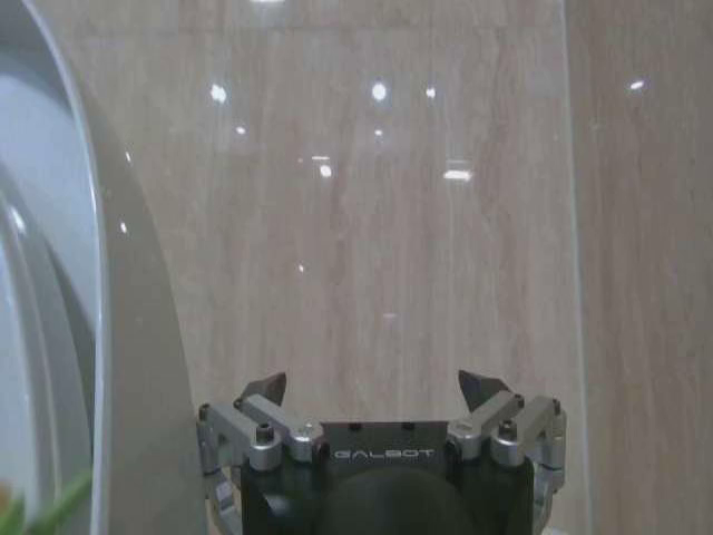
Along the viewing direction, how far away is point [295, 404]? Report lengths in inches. 20.5 inches
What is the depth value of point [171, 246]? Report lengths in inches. 21.6 inches
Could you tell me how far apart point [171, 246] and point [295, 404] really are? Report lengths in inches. 10.3 inches
